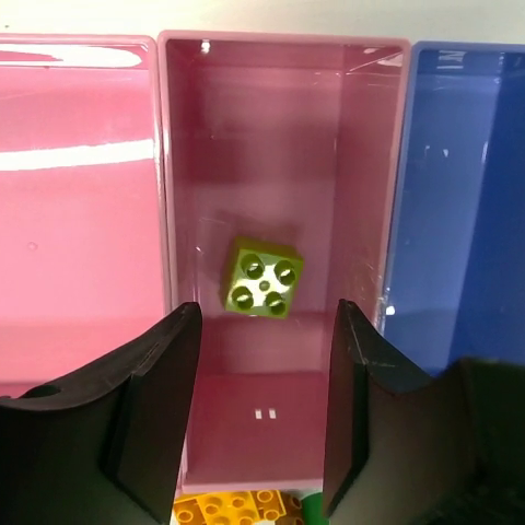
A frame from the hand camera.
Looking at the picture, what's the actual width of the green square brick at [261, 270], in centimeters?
roughly 3.6 cm

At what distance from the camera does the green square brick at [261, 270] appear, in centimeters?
Close to 19.7 cm.

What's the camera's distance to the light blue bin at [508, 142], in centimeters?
19.6 cm.

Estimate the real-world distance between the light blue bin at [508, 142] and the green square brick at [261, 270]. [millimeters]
My estimate is 128 mm.

